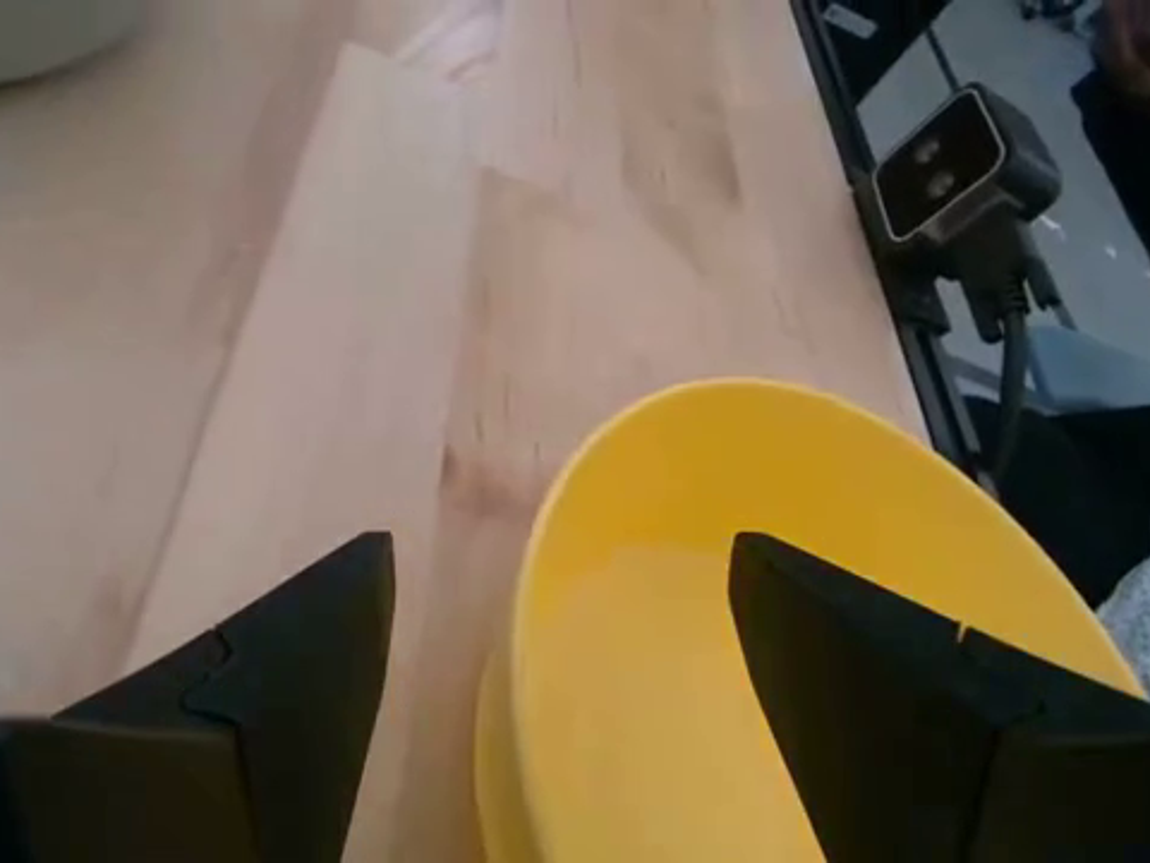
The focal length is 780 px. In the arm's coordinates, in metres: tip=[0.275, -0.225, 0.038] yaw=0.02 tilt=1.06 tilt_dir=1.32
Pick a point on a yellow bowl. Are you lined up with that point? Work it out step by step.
Yellow bowl: at (631, 770)
Going straight down, the gripper lands at: (451, 677)
Gap right in the picture ≈ 0.037 m
Gap up in the picture ≈ -0.013 m
Picture right, in the arm's axes = (cos(yaw), sin(yaw)) = (cos(0.02), sin(0.02)) = (1.000, 0.020)
Picture up, in the arm's axes = (-sin(yaw), cos(yaw)) = (-0.020, 1.000)
Move = gap right × picture right + gap up × picture up = 0.037 × (1.000, 0.020) + (-0.013) × (-0.020, 1.000) = (0.037, -0.012) m
Goal = tip + move = (0.275, -0.225) + (0.037, -0.012) = (0.312, -0.237) m
Length of the move = √(0.037² + (-0.012)²) = 0.039 m
Lined up (within 0.02 m)? 0.039 ≥ 0.02, so no
